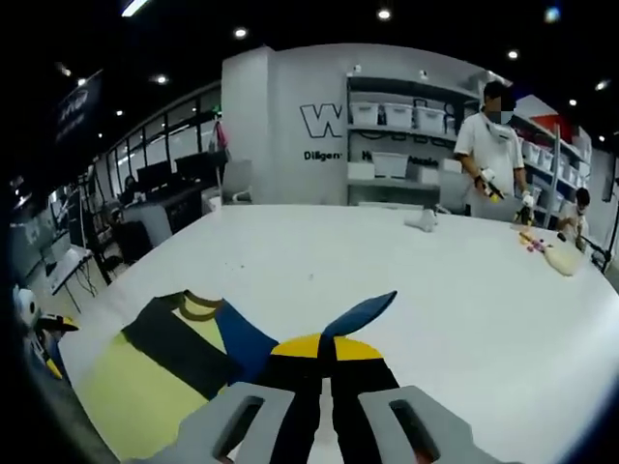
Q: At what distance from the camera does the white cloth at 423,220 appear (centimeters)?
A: The camera is 75 centimeters from the white cloth at 423,220.
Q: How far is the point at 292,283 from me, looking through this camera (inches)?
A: The point at 292,283 sits about 19 inches away.
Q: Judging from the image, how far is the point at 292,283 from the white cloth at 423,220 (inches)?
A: About 23 inches.
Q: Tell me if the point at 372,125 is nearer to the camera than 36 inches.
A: no
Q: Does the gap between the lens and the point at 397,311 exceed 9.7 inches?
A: yes
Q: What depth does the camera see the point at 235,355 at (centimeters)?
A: It's about 29 centimeters away.
